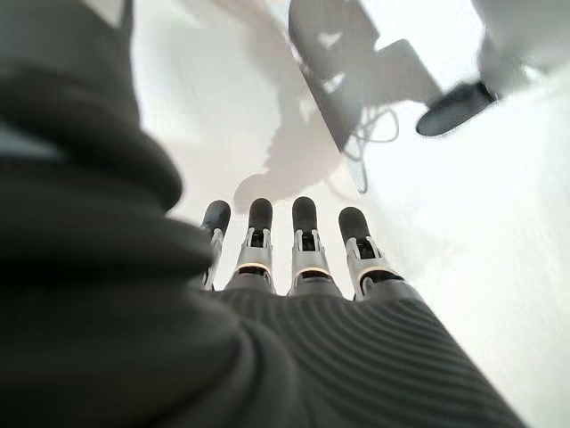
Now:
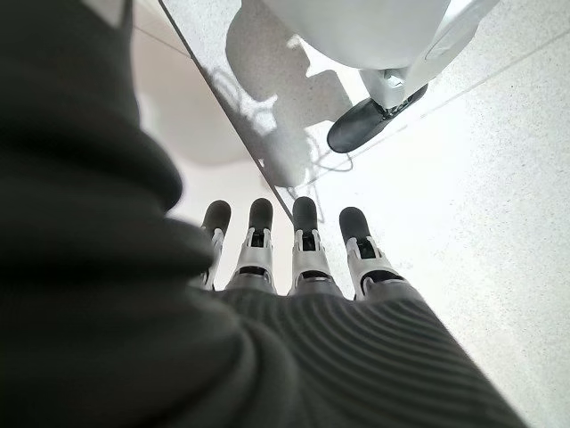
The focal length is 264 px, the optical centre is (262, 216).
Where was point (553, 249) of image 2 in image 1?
out of view
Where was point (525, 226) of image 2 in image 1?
out of view
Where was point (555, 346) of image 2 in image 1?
out of view
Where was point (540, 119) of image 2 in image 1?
out of view
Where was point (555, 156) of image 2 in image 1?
out of view
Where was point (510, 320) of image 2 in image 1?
out of view
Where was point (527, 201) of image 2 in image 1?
out of view
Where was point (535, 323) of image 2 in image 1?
out of view
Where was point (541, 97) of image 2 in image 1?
out of view
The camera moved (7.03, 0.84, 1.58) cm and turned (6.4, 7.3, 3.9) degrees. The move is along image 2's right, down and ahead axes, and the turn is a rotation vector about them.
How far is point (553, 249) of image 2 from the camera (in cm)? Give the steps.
Match in image 1: out of view, so can't triangulate
Estimated depth ~ 44.0 cm
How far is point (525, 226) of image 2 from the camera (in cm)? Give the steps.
Match in image 1: out of view, so can't triangulate
Estimated depth ~ 44.8 cm
